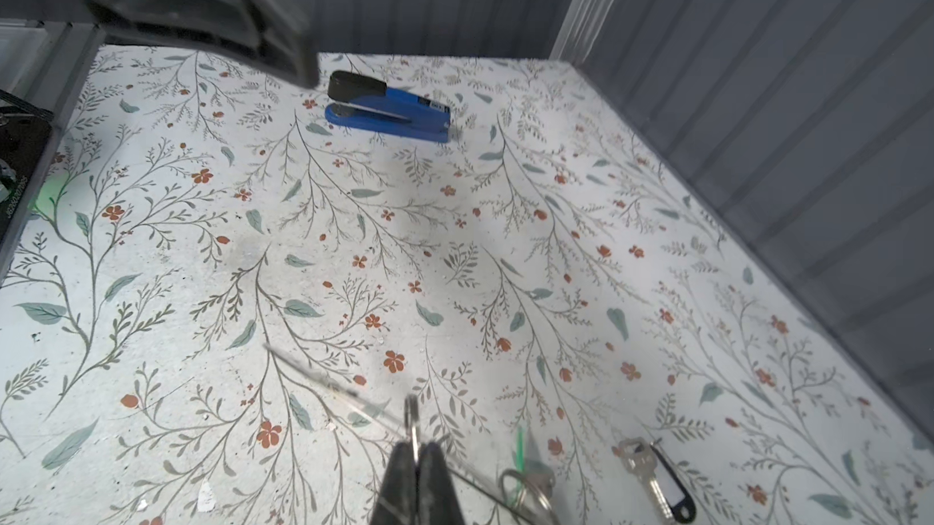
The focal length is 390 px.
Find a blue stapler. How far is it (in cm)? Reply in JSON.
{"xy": [368, 105], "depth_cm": 44.8}
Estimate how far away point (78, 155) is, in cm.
36.8
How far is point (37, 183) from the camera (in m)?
0.341
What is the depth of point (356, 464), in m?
0.249
